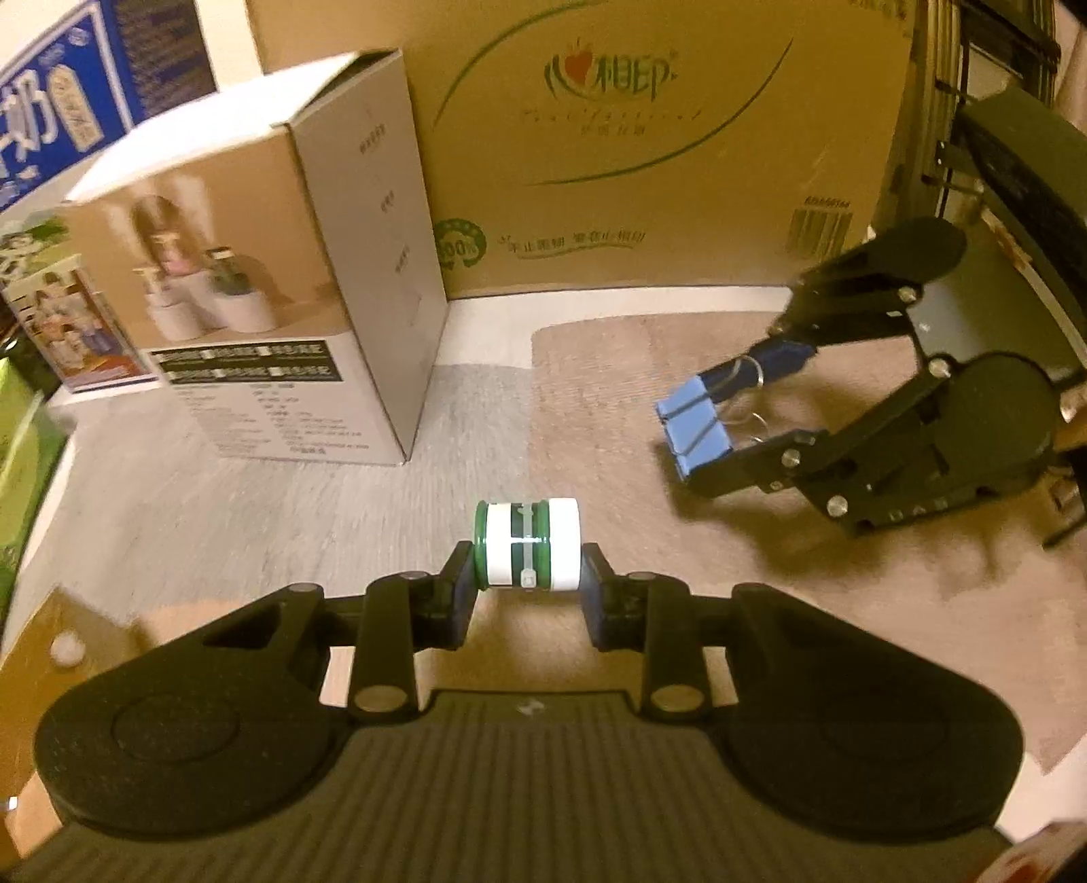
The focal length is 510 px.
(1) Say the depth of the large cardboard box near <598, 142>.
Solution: 253 mm
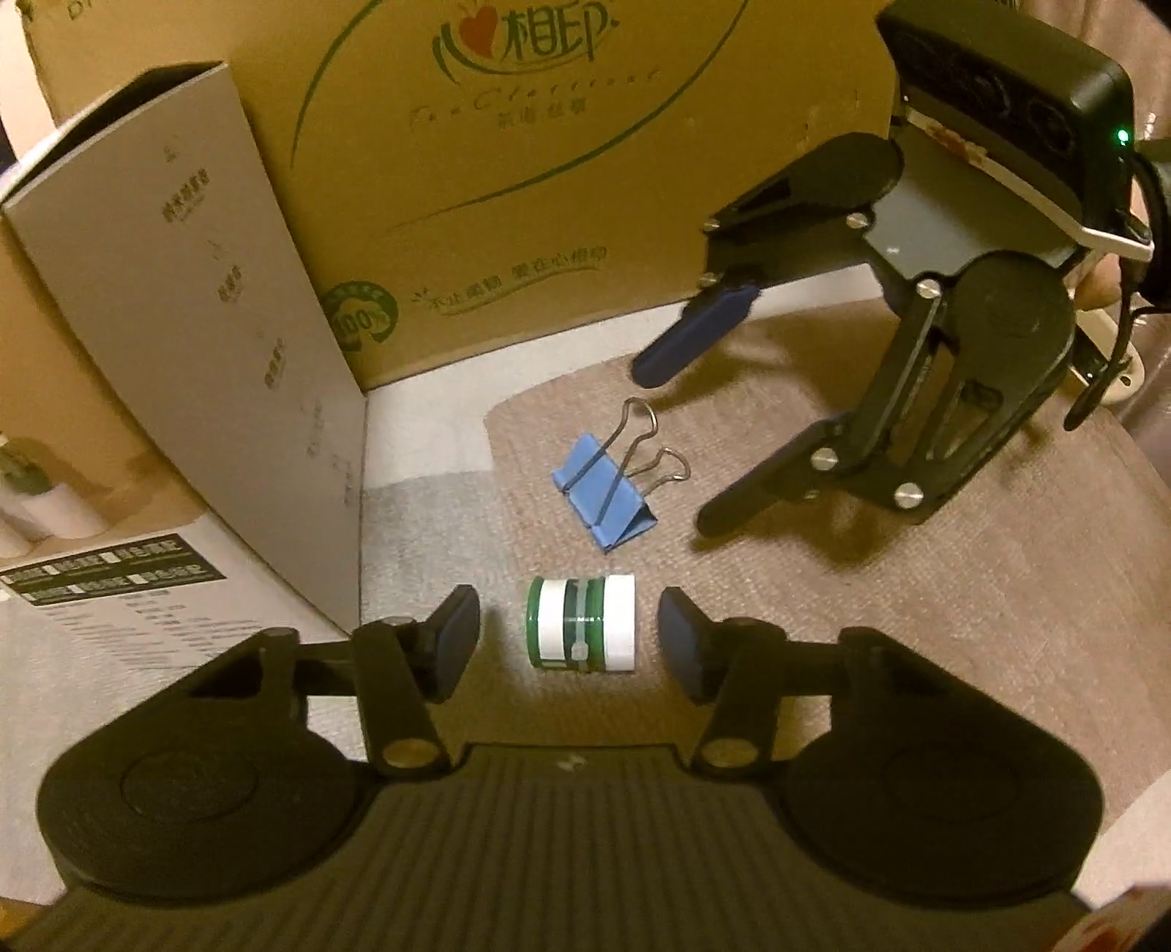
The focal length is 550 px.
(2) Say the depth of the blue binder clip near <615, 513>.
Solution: 198 mm
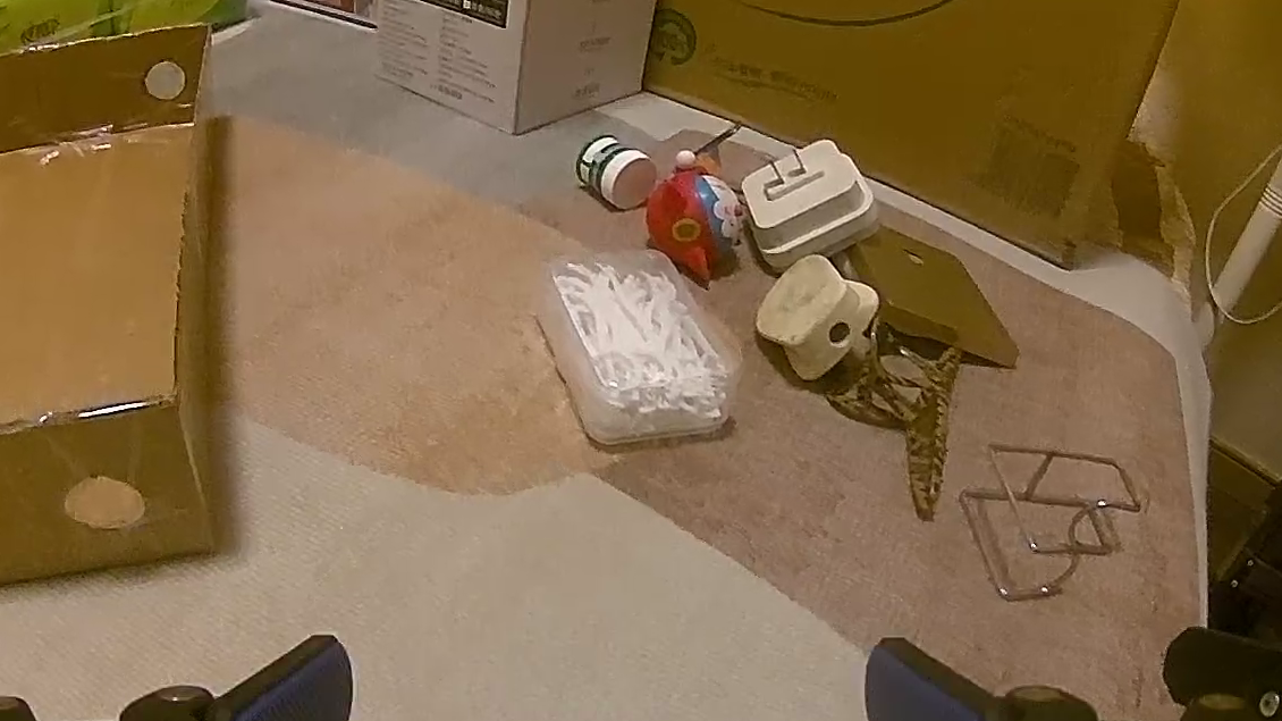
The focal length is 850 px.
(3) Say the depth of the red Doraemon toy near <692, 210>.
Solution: 373 mm
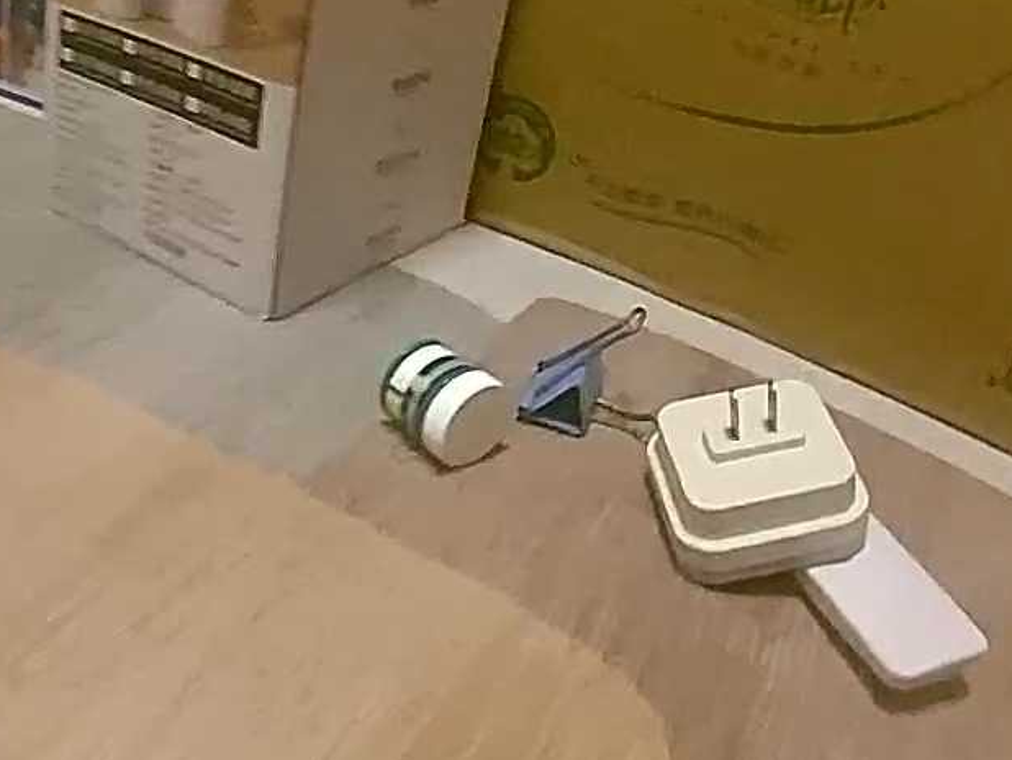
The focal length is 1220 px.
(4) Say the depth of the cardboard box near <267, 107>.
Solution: 390 mm
